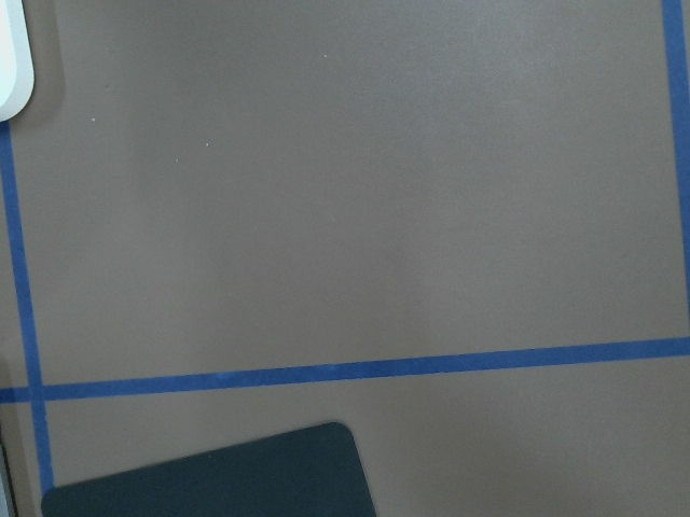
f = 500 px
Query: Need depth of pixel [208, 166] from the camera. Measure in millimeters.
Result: Estimated at 298 millimeters.
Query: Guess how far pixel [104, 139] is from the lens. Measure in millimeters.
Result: Depth: 306 millimeters.
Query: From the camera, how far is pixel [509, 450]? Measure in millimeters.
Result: Its depth is about 282 millimeters.
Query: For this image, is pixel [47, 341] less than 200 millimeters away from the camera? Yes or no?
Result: no
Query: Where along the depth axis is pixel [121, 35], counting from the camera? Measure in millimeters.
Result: Roughly 302 millimeters.
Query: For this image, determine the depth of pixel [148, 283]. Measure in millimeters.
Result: Approximately 306 millimeters.
